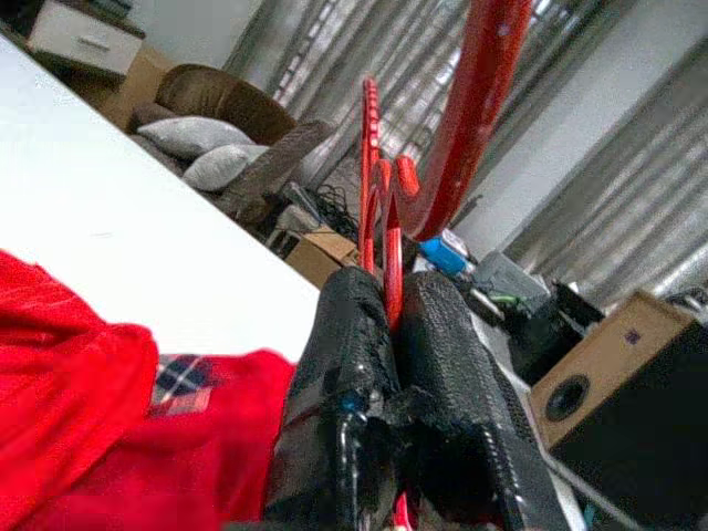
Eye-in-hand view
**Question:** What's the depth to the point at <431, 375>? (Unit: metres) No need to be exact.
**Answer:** 0.06 metres.

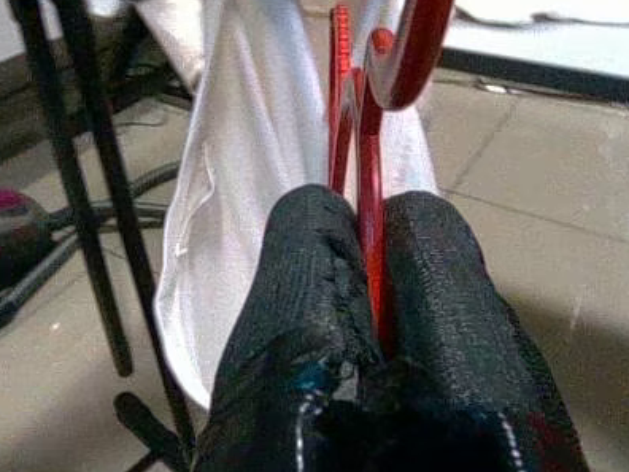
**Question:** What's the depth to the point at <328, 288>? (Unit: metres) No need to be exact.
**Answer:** 0.07 metres.

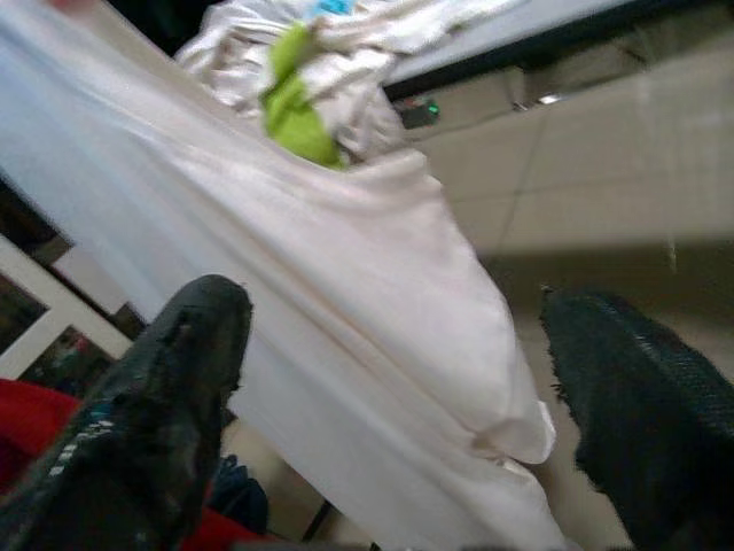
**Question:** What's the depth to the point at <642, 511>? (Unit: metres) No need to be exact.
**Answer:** 0.07 metres.

